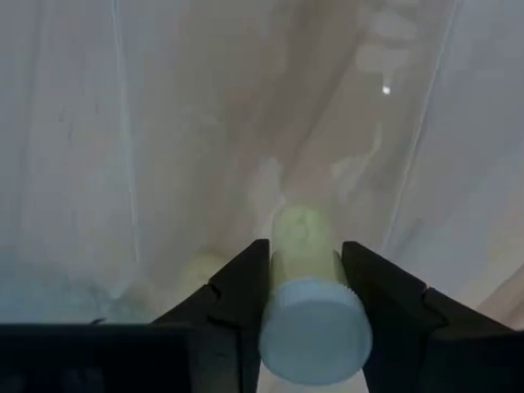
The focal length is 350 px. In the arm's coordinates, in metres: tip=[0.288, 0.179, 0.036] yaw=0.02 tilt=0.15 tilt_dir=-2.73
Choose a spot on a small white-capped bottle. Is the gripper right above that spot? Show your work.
Small white-capped bottle: pixel (313, 317)
Where the gripper would land: (312, 261)
Error right in the image ≈ 0.002 m
Error up in the image ≈ 0.009 m (measured parallel to the ground, though from here the point appears below the landing spot)
Image right, in the arm's axes = (cos(yaw), sin(yaw)) = (cos(0.02), sin(0.02)) = (1.000, 0.020)
Image up, in the arm's axes = (-sin(yaw), cos(yaw)) = (-0.020, 1.000)
Move = error right × image right + error up × image up = 0.002 × (1.000, 0.020) + 0.009 × (-0.020, 1.000) = (0.002, 0.009) m
New position = tip + move = (0.288, 0.179) + (0.002, 0.009) = (0.290, 0.188) m
Distance to move = √(0.002² + 0.009²) = 0.009 m
Lined up (within 0.02 m)? 0.009 < 0.02, so yes
